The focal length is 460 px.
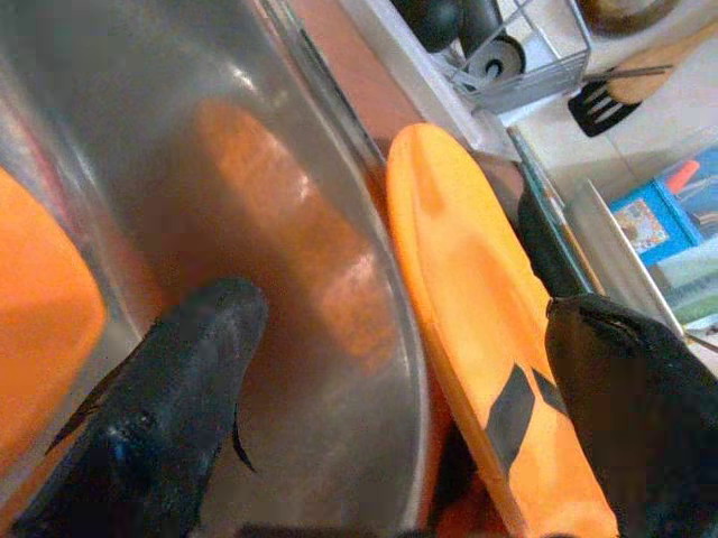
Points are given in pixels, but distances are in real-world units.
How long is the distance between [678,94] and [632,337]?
29.22 inches

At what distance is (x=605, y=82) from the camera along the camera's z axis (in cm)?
64.5

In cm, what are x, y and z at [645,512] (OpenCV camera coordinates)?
(4.2, 3.6, 6.8)

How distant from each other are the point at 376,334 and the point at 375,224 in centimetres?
4.4

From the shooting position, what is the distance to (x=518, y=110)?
1.874 ft

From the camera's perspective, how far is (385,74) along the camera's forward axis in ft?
1.072

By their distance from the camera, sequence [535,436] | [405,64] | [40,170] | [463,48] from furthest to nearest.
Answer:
[463,48] → [405,64] → [40,170] → [535,436]

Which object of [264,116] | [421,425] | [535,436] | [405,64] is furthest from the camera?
[405,64]

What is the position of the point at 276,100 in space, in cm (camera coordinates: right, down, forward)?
(-3.8, -7.4, 19.4)

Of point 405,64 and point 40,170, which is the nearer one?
point 40,170

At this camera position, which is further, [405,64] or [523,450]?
[405,64]

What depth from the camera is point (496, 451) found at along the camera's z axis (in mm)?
141

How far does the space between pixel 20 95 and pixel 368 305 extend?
0.733ft

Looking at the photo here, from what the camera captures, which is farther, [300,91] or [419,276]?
[300,91]

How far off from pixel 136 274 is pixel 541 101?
509 millimetres

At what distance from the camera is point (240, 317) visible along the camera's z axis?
87 millimetres

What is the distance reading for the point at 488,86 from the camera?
484 mm

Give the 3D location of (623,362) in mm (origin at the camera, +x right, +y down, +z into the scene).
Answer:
(43, 15, 74)

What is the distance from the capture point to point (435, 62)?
13.22 inches

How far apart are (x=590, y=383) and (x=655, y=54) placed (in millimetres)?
730

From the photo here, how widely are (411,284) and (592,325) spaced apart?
0.085 metres

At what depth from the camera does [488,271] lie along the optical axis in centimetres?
22.1

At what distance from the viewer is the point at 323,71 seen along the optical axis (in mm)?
208
